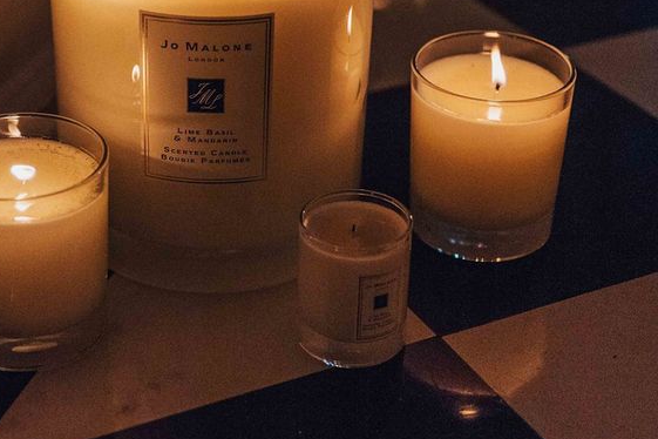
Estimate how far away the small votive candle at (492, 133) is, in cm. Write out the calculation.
Edges: (492, 31), (492, 262)
Real size ≈ 13.3 cm
Size in the image = 262 - 31 = 231 px
Focal length ≈ 1370 px
Distance from the camera = focal length * real size / size in the image = 1370 * 13.3 / 231 = 78.9 cm
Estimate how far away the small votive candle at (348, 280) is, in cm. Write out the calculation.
Edges: (357, 190), (350, 369)
Real size ≈ 9.1 cm
Size in the image = sqrt((357 - 350)^2 + (369 - 190)^2) = 179 px
Distance from the camera = focal length * real size / size in the image = 1370 * 9.1 / 179 = 69.6 cm
